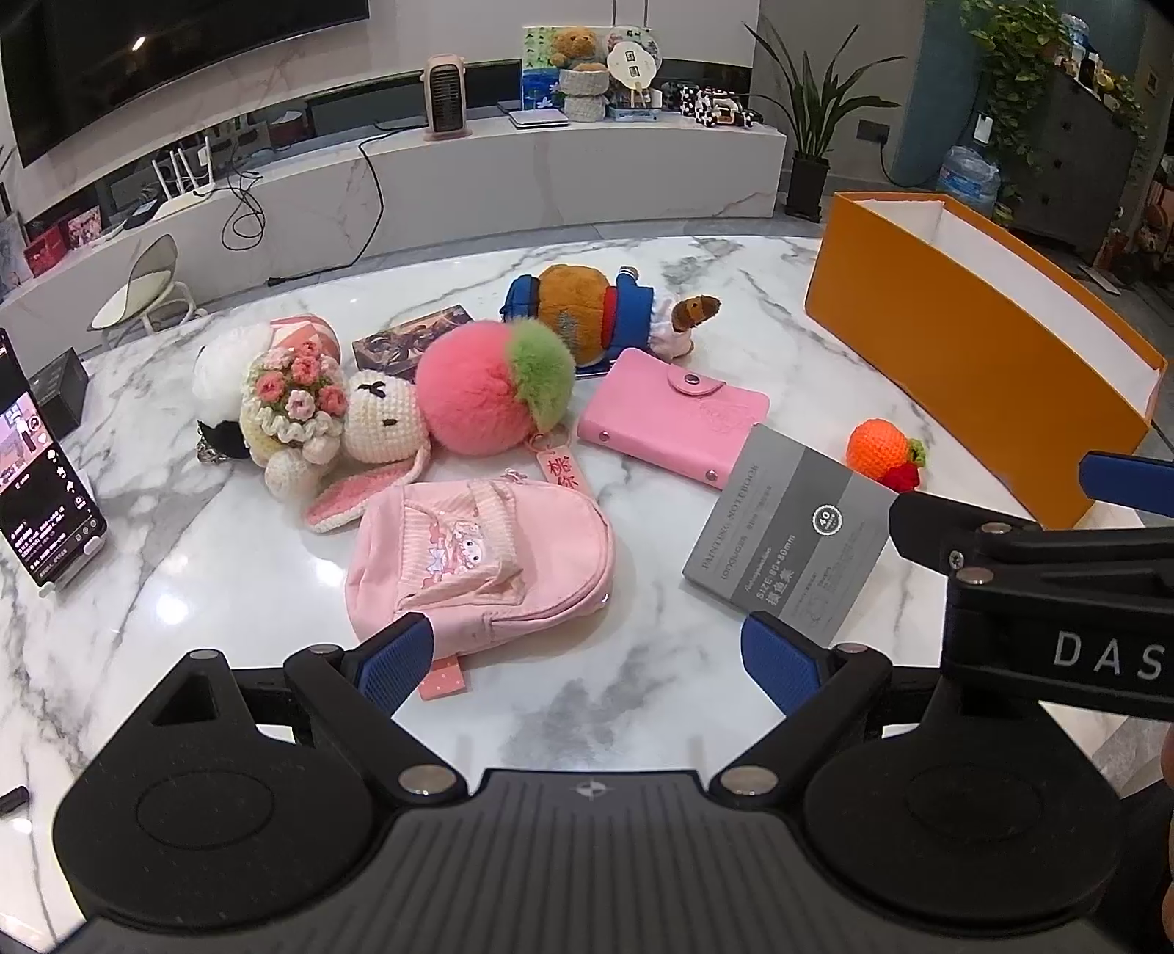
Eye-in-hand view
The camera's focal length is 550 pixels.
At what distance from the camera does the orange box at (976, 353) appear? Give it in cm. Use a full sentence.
Relative to the camera, the orange box at (976, 353) sits at a depth of 30.4 centimeters.
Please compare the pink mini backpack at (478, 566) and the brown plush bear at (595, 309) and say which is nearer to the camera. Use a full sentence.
Of the brown plush bear at (595, 309) and the pink mini backpack at (478, 566), the one nearer the lens is the pink mini backpack.
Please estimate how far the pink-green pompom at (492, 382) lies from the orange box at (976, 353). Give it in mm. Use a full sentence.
Taking depth into account, the pink-green pompom at (492, 382) and the orange box at (976, 353) are 325 millimeters apart.
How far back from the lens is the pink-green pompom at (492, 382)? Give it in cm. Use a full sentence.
From where the picture was taken, the pink-green pompom at (492, 382) is about 28.2 centimeters away.
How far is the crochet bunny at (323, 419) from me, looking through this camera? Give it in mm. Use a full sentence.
Along the camera's viewing axis, the crochet bunny at (323, 419) is 263 millimeters out.
